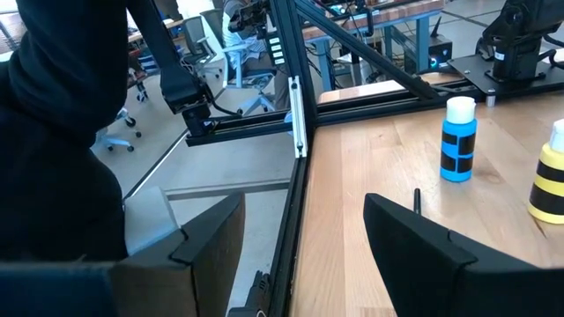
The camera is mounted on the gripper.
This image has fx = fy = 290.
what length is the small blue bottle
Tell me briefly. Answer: At full length, the small blue bottle measures close to 0.102 m.
